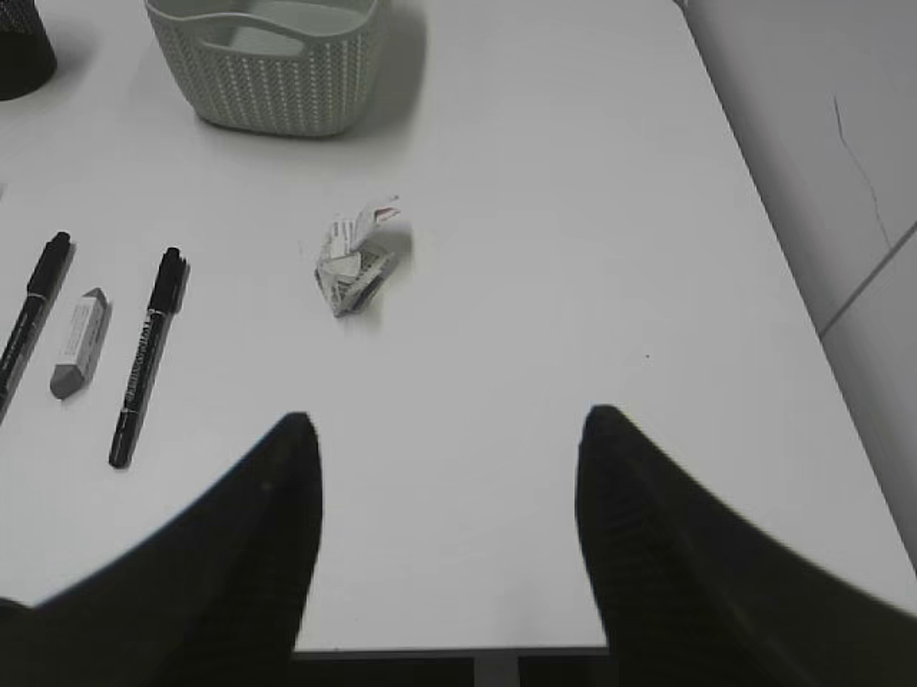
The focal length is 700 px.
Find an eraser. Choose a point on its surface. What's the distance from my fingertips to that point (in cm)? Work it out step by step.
Where the fingertips would meet: pixel (454, 464), depth ~ 12.1 cm
Eraser: pixel (78, 357), depth ~ 36.5 cm
Forward = object depth - fingertip depth = 36.5 - 12.1 = 24.4 cm
Right of the fingertips ~ -19.6 cm
Down from the fingertips ~ -0.5 cm
Total distance = sqrt(forward**2 + right**2 + down**2) = sqrt(24.4**2 + (-19.6)**2 + (-0.5)**2) = 31.3 cm
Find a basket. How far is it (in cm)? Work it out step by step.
Pixel: (284, 67)
Edge pixels: (169, 67), (377, 67)
Span in the image = 377 - 169 = 208 px
True span ~ 13.4 cm
Distance from the camera = focal length * true span / span in the image = 700 * 13.4 / 208 = 45.1 cm
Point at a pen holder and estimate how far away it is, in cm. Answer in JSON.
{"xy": [26, 56], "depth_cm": 49.7}
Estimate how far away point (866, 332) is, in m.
0.42
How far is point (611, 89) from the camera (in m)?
0.57
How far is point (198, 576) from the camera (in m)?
0.07
